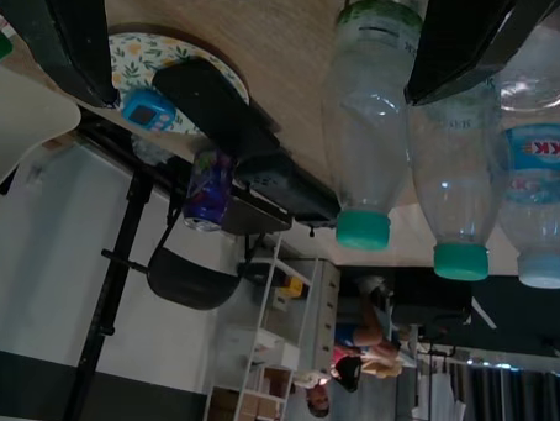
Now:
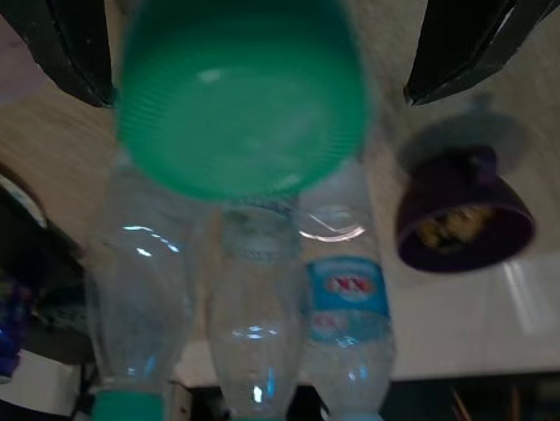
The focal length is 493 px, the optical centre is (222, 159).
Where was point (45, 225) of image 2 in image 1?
[248, 102]
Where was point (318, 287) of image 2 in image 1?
[516, 150]
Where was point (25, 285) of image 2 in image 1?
[227, 155]
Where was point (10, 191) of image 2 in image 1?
[222, 74]
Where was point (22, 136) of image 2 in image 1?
[240, 24]
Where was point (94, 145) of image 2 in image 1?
[301, 30]
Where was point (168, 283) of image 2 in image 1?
[392, 137]
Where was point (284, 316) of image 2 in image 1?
[484, 173]
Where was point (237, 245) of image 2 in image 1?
[442, 112]
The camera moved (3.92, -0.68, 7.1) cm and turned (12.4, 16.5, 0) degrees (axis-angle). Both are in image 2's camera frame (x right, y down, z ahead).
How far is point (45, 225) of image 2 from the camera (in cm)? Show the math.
Same point in image 1: (248, 102)
Lens distortion: small
With the camera's turn undone = (248, 102) rotated by (-12.4, -16.5, 0) degrees = (103, 210)
Shift in x = 103 - 45 = 58 px
Pixels from centre = 103 - 222 = -119 px
Depth = (focal length × move right - pixels from centre × move ahead) / shift = (493 × 3.92 - (-119) × 7.1) / 58 = (1932.56 - (-844.9)) / 58 = 2777.46 / 58 = 47.9 cm
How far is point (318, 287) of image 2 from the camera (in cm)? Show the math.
Same point in image 1: (516, 150)
Lens distortion: small
With the camera's turn undone = (516, 150) rotated by (-12.4, -16.5, 0) degrees = (351, 253)
Shift in y = 253 - 287 = -34 px
Pixels from centre = 253 - 159 = 94 px
Depth = (focal length × move down - pixels from centre × move ahead) / shift = (493 × (-0.68) - 94 × 7.1) / (-34) = (-335.24 - 667.4) / (-34) = -1002.64 / (-34) = 29.5 cm
